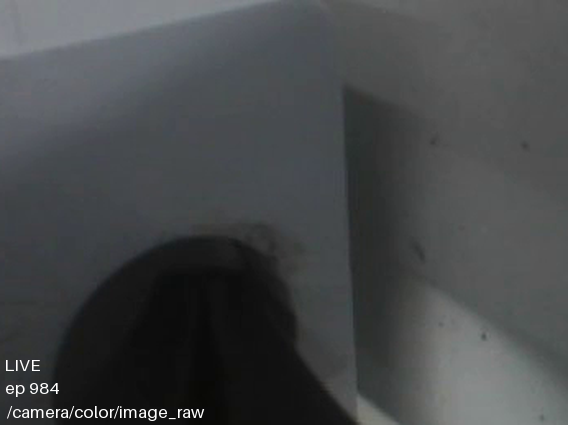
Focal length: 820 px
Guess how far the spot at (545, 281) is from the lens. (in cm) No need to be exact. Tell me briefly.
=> Around 11 cm.
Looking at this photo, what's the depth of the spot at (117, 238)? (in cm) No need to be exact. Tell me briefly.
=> 10 cm from the camera.
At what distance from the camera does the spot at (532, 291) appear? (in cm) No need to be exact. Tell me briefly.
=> 12 cm or so.
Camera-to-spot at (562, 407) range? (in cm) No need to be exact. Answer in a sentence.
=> The camera is 12 cm from the spot at (562, 407).
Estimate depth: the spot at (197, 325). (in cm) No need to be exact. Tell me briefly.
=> 10 cm, roughly.
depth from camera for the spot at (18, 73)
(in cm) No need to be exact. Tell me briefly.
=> Looks like 8 cm.
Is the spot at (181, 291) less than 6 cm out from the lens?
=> no
